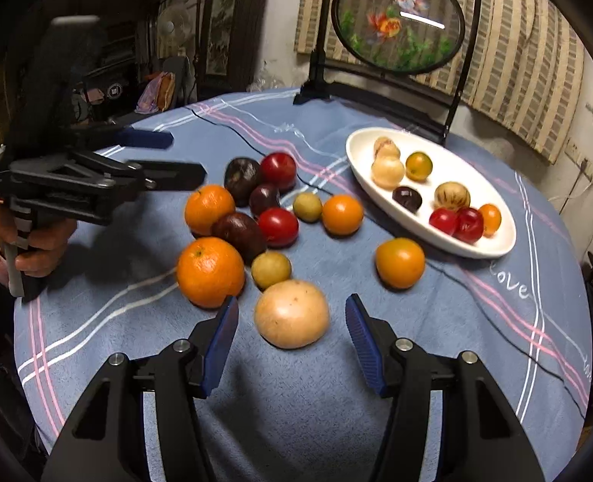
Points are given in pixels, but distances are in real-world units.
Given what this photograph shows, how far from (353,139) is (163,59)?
3062mm

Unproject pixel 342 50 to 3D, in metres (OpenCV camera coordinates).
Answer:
(0.238, -0.976, 0.894)

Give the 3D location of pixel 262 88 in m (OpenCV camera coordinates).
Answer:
(-0.213, -0.976, 1.261)

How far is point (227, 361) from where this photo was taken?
123mm

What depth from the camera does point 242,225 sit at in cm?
15.4

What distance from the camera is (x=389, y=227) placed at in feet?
0.704

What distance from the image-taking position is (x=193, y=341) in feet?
0.255

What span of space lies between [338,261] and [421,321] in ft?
0.268

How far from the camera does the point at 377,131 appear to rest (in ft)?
1.022

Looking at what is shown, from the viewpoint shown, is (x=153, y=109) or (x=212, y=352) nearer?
(x=212, y=352)

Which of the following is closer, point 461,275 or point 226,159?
point 461,275

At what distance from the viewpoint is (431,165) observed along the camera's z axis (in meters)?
0.255

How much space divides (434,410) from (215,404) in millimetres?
135

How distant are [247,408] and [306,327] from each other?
5.9cm

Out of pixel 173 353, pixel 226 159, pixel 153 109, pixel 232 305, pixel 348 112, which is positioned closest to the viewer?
pixel 173 353

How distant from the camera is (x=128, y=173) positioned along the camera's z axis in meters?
0.088

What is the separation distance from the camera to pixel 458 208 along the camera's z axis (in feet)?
0.675

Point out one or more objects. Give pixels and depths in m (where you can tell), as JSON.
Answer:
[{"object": "pale round fruit", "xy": [292, 313], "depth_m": 0.123}, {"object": "white oval dish", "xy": [487, 250]}]
